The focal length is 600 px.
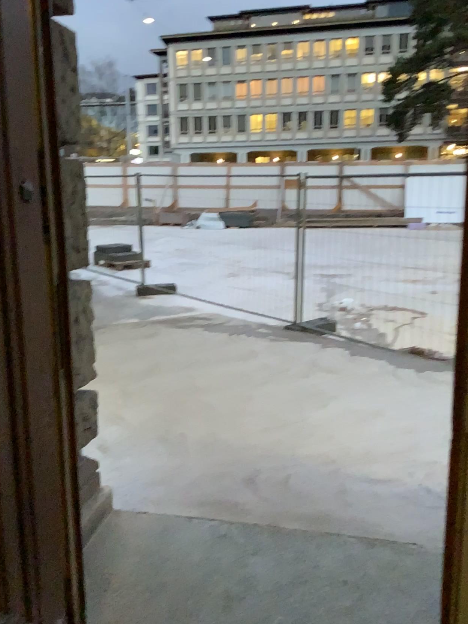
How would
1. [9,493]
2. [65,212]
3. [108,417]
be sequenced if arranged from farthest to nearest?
1. [108,417]
2. [65,212]
3. [9,493]

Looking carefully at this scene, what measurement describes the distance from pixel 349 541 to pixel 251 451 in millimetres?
1065

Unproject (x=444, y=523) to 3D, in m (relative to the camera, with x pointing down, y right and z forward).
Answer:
(0.57, 0.57, 1.63)

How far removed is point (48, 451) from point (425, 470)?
223 centimetres

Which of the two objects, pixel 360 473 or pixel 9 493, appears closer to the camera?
pixel 9 493

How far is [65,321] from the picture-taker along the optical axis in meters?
1.76

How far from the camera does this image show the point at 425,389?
466 centimetres

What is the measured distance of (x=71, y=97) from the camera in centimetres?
226

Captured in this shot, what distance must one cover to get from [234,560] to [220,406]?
78.2 inches

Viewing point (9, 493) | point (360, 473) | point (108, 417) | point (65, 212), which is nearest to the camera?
point (9, 493)

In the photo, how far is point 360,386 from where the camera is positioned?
4.78m

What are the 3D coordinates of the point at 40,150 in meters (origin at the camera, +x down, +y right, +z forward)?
(-0.43, -0.51, 1.56)

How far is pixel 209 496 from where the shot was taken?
2.93 meters

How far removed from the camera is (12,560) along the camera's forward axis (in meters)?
1.48

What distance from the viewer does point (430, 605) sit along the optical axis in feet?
7.00

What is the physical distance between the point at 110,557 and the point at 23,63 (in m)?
1.87

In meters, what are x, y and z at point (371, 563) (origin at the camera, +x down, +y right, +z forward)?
(0.99, 0.54, 2.38)

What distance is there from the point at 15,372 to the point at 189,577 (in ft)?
4.08

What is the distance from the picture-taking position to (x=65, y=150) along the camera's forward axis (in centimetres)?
215

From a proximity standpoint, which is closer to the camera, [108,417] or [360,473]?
[360,473]

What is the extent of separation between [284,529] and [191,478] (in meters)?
0.67

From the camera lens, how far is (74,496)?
1845 mm
